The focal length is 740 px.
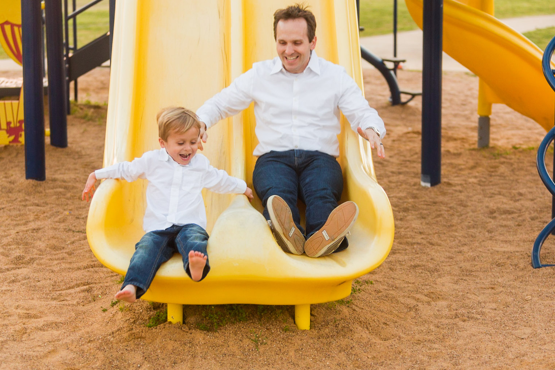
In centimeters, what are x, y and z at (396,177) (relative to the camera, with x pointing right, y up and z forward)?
(111, 7, 688)

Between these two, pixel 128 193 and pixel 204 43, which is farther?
pixel 204 43

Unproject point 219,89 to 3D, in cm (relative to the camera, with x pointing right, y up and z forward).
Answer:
(-36, 59, 455)

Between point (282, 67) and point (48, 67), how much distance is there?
12.7ft

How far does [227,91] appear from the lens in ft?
13.3

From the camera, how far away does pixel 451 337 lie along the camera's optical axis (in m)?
3.58

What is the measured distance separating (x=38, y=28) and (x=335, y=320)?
3921mm

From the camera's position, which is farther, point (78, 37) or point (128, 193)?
point (78, 37)

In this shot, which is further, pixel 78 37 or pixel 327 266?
pixel 78 37

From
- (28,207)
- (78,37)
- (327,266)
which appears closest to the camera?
(327,266)

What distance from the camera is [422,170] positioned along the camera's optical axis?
6556 mm

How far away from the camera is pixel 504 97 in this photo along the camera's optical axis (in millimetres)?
7277

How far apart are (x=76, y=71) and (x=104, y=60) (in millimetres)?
407

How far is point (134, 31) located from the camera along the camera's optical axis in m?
4.62

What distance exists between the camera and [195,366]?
321 cm

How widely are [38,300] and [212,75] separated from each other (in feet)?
5.59

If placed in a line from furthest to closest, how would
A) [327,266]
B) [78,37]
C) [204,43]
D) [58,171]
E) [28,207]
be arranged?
1. [78,37]
2. [58,171]
3. [28,207]
4. [204,43]
5. [327,266]

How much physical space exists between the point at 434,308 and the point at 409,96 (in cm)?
717

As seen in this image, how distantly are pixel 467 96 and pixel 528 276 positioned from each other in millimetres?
6778

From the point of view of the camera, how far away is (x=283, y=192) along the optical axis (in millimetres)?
3740

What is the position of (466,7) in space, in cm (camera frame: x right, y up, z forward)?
(175, 165, 686)

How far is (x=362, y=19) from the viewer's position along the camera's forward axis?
20191 millimetres

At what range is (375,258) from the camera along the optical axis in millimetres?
3323
